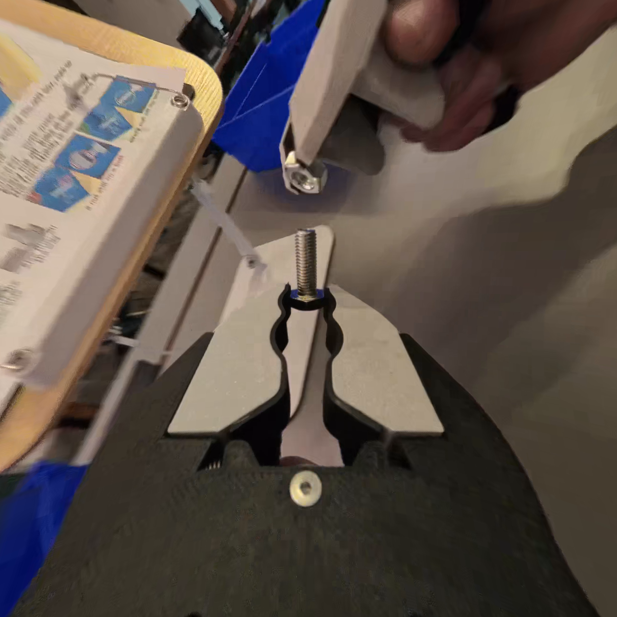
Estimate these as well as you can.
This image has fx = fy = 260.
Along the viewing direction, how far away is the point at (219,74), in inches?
72.6
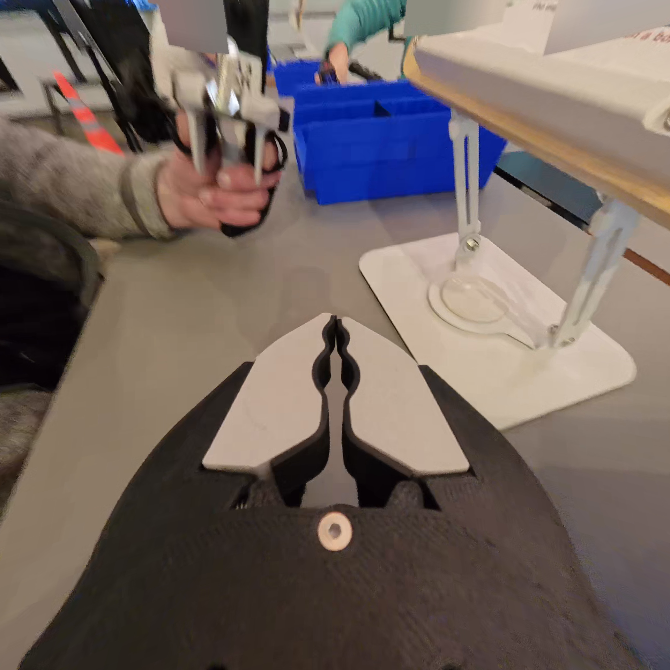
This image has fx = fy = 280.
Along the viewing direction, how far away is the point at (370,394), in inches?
3.3
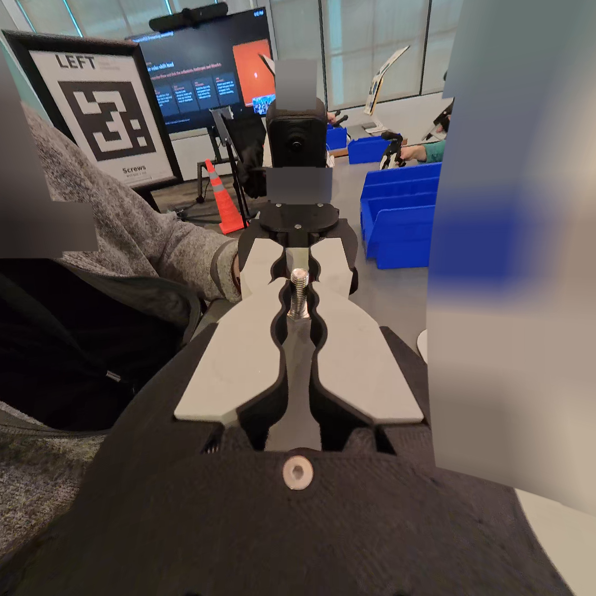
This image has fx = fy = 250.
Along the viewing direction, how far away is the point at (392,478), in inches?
2.0
